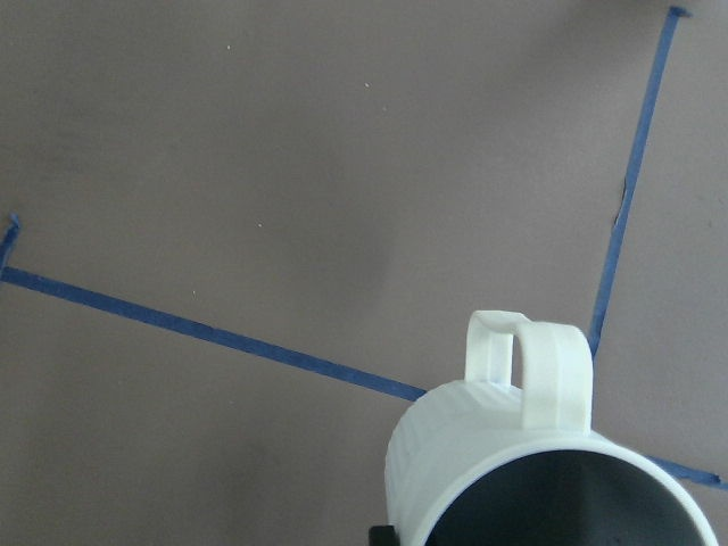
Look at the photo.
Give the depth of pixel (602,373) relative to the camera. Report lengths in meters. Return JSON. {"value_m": 0.388}
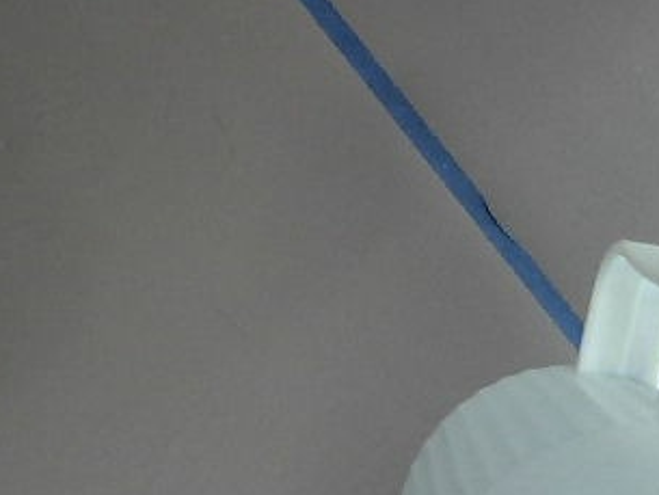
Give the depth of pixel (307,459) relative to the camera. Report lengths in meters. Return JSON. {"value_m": 0.452}
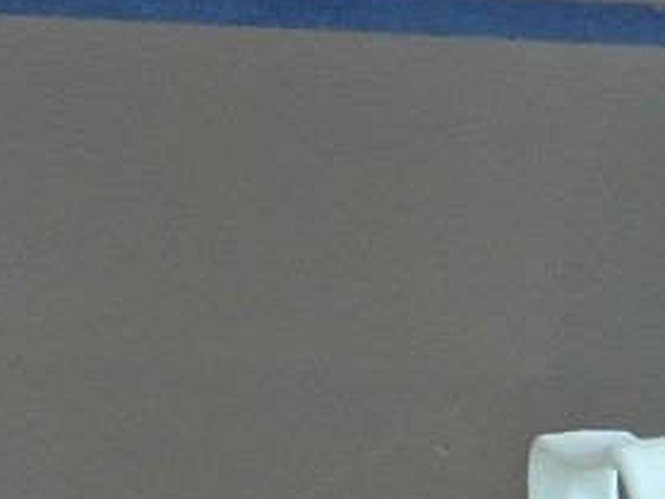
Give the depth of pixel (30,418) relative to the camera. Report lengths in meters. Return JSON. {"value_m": 0.240}
